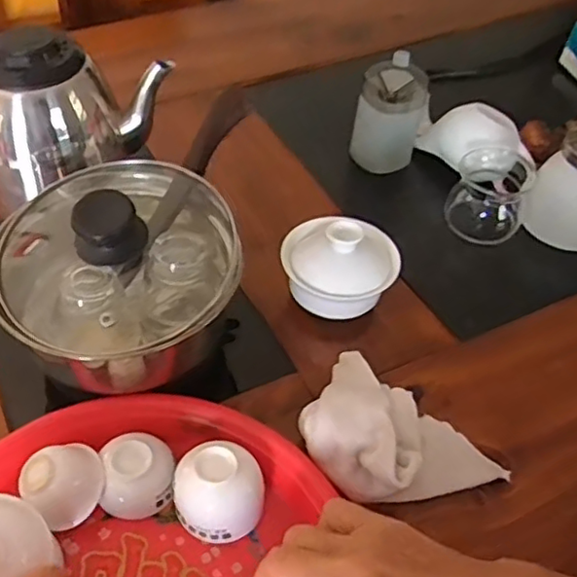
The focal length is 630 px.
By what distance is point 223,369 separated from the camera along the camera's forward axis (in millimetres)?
516

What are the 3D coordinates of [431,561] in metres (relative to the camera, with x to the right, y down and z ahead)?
(0.067, 0.131, 0.296)

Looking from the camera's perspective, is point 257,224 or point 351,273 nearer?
point 351,273

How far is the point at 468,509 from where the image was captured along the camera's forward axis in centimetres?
39.6

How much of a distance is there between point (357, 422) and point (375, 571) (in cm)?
10.1

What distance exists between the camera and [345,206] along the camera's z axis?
0.617m

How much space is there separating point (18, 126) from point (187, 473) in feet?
0.958

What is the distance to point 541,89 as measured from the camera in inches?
31.79

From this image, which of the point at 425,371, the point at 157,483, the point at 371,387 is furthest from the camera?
the point at 425,371

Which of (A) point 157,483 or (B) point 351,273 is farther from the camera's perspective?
(B) point 351,273

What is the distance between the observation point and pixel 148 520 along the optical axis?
0.370 m

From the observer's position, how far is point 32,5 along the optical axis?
1538mm

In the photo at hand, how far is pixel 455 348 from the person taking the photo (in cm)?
48.5

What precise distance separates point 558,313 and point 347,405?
0.228 meters

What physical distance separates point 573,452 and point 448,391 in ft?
0.298

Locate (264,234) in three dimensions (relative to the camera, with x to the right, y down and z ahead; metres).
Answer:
(-0.024, -0.044, 0.562)

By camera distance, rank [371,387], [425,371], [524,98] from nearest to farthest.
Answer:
[371,387] < [425,371] < [524,98]

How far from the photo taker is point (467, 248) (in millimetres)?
576

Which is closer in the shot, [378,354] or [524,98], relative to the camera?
[378,354]

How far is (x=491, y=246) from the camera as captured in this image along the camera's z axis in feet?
1.874

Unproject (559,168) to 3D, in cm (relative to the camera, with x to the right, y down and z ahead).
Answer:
(21.9, -9.4, 55.5)

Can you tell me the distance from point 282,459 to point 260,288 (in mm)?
168

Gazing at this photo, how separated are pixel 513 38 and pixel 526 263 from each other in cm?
35.0
